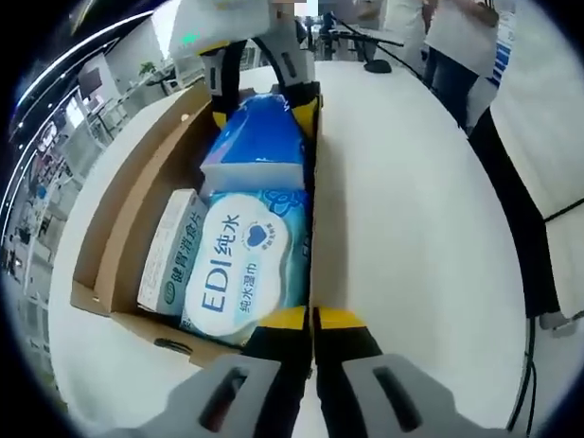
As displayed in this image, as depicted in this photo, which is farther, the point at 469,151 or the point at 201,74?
the point at 201,74

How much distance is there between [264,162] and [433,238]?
191mm

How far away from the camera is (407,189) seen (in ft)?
0.71

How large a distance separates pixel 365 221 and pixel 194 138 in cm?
22.2

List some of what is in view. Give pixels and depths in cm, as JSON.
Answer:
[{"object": "white desk", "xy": [410, 207], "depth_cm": 20.3}]

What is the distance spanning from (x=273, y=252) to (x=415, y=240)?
0.15m

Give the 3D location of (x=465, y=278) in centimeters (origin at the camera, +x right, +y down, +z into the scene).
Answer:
(18.6, 6.5, 14.8)

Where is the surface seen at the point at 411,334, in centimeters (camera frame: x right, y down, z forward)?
(10.7, 10.7, 13.7)

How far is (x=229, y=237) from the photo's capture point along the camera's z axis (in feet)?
0.47

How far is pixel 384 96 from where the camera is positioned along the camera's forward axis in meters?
0.35

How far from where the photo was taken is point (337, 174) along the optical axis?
0.24 meters

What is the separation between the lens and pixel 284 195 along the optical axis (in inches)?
6.68

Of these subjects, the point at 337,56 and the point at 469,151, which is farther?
the point at 337,56

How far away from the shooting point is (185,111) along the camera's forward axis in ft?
0.86

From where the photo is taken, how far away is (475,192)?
0.20 metres

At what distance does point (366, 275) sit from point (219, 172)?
16.7cm

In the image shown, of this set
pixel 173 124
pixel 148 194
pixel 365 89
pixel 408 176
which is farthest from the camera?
pixel 365 89

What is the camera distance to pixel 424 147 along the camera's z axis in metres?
0.25
